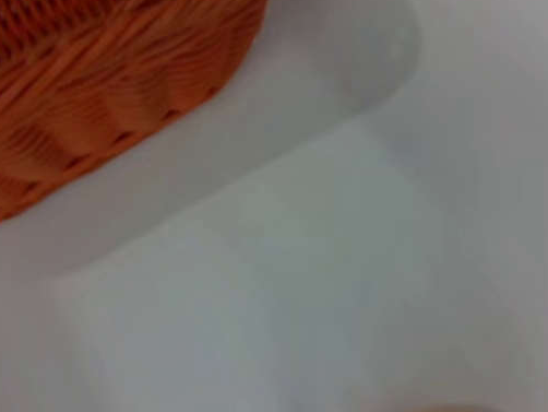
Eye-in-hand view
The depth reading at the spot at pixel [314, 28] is 37.4 centimetres.
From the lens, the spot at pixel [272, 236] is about 34.3 centimetres away.
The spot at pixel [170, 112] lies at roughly 34.1 centimetres from the camera.
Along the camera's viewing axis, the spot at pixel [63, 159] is 31.2 centimetres out.
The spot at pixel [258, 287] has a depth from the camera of 33.7 centimetres.
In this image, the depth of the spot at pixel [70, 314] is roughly 34.7 centimetres.
